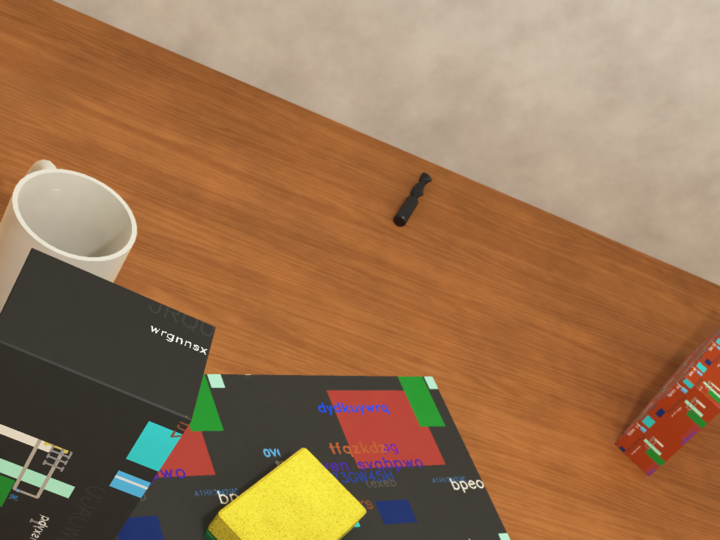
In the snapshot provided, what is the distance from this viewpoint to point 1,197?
2.636 feet

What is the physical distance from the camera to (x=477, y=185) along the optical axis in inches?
44.30

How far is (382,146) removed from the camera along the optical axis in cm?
109.0

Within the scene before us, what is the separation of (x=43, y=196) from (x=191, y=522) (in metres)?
0.217

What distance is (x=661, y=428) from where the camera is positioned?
91.9 centimetres

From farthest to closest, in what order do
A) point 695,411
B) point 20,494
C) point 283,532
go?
point 695,411, point 283,532, point 20,494

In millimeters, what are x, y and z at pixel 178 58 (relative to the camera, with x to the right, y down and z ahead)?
(-160, -186, 1026)

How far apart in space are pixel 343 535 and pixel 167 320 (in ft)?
0.742

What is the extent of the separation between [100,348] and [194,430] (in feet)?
0.736

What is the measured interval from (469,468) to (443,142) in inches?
14.44

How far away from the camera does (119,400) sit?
523 mm

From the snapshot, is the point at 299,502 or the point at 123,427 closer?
the point at 123,427

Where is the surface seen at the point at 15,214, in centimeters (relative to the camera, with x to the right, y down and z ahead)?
(-19.5, -3.2, 66.2)

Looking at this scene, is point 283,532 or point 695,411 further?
point 695,411

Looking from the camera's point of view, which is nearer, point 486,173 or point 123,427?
point 123,427

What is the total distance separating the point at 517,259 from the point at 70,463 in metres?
0.596

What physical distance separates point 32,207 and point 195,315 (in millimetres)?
150

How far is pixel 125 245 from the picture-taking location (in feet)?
2.307

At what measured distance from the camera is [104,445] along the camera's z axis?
0.543 metres

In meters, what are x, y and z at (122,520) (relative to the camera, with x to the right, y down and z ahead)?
(-0.117, 0.124, 0.577)

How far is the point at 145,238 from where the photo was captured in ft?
2.775

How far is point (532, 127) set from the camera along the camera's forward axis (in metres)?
1.088

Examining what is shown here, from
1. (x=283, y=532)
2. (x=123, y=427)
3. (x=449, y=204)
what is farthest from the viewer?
(x=449, y=204)
